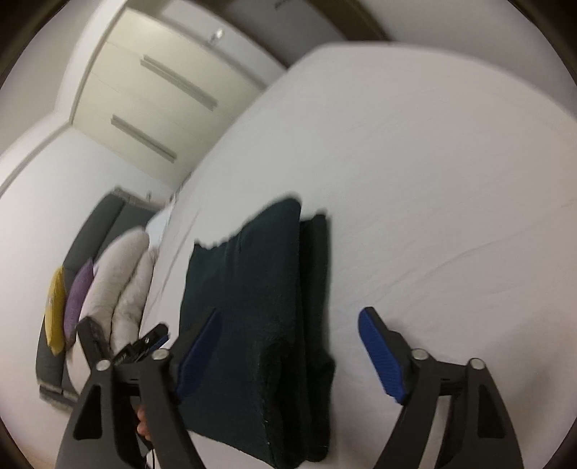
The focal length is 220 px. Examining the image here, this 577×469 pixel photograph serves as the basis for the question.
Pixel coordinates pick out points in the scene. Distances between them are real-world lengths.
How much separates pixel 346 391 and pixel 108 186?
2733 mm

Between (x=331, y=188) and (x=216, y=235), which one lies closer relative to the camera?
(x=331, y=188)

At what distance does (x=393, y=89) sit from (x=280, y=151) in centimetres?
25.1

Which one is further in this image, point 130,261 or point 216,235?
point 130,261

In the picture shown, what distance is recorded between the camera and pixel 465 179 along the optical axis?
126 mm

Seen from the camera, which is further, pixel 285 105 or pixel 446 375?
pixel 285 105

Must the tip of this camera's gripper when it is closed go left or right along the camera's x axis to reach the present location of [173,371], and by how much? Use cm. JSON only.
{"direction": "left", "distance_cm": 4.4}

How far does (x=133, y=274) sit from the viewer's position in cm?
90.2

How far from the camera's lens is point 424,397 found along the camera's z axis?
0.050m

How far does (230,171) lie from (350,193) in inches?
20.89

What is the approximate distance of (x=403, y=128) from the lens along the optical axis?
0.196 m

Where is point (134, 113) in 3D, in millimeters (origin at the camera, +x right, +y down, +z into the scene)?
(-1735, -1519, 1660)

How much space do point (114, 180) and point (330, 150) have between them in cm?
266.6

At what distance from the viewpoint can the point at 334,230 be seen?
0.699 ft

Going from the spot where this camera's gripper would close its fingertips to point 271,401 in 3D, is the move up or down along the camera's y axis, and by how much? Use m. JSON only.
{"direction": "down", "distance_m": 0.075}

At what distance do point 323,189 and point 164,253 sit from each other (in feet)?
3.051

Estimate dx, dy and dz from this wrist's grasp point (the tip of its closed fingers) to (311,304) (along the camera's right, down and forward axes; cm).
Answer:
(1.8, 1.1, 5.6)

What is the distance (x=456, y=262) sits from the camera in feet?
0.375

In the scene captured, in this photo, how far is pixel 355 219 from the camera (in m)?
0.198

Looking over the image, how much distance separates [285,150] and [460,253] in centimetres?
36.6

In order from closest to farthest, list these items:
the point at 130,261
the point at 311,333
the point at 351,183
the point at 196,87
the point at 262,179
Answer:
the point at 311,333
the point at 351,183
the point at 262,179
the point at 130,261
the point at 196,87

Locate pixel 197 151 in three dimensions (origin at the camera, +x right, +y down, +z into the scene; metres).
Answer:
(-1.065, -1.137, 2.230)

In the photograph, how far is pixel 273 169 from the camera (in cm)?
39.4

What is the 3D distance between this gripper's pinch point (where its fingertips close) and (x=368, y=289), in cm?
6.6

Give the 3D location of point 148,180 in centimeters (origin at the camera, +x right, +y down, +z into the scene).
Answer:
(-176.3, -85.9, 225.9)

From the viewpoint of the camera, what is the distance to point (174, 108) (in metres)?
1.766

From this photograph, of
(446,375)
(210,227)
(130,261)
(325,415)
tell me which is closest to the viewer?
(446,375)
